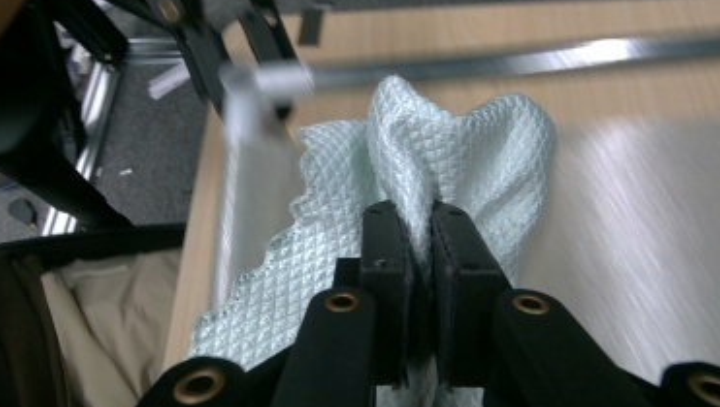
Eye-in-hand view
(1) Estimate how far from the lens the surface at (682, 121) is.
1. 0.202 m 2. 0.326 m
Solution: 2.
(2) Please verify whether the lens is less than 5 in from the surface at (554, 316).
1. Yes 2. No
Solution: 1.
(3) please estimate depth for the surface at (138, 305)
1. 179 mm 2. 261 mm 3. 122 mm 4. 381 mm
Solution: 4.
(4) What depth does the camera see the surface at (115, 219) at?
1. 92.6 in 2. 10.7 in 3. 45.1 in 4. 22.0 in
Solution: 4.
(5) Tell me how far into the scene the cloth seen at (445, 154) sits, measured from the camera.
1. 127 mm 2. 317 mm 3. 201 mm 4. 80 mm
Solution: 1.
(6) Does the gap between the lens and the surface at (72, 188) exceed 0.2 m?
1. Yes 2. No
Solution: 1.
